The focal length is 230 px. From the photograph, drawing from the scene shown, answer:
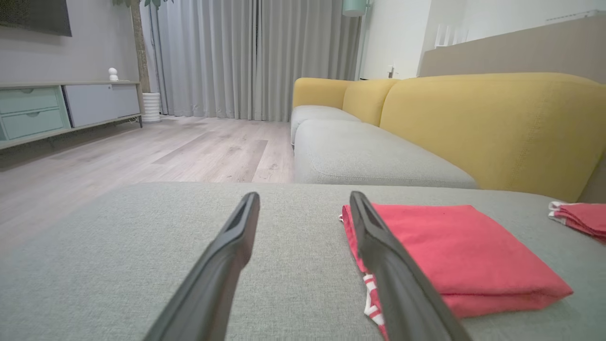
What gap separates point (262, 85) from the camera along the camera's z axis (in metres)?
3.469

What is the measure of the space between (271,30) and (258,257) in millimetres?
3699

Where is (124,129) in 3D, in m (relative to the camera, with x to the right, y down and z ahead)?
(-1.916, -0.545, 2.417)

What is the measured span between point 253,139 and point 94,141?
137.7 centimetres

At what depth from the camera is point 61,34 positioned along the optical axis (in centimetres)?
176.6

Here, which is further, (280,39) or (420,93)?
(280,39)

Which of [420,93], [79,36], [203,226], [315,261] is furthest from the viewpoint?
[79,36]

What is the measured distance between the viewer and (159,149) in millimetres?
1862

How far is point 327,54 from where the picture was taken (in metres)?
3.349

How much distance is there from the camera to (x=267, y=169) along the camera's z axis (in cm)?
161.9

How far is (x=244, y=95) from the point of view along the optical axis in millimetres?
3514

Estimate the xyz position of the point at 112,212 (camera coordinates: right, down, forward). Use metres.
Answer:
(-0.289, 0.050, 0.342)

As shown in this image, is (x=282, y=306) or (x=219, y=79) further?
(x=219, y=79)

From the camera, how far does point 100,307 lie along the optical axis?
19.5cm

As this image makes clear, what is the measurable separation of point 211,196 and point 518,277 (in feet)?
1.381

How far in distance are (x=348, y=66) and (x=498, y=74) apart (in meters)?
2.933

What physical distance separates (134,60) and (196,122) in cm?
103.6

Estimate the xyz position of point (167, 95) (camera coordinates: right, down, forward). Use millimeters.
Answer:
(-2057, -1287, 3446)

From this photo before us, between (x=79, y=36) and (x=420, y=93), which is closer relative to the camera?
(x=420, y=93)

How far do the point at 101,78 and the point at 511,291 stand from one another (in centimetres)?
333.8

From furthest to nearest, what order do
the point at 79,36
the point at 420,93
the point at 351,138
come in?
the point at 79,36 > the point at 420,93 > the point at 351,138

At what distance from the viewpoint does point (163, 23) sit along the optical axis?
309.4 centimetres

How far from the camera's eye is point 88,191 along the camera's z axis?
1.145 meters
